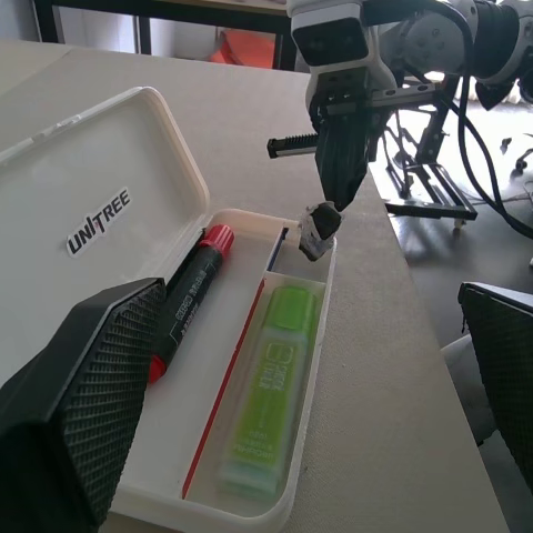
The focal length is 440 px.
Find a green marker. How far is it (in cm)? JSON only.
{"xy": [253, 469], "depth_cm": 17.0}
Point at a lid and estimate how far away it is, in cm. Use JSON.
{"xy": [92, 205], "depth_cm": 21.0}
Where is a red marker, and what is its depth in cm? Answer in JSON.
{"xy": [181, 304], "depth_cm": 22.1}
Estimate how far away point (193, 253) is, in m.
0.26
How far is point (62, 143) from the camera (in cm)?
19.7
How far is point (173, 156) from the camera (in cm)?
28.0
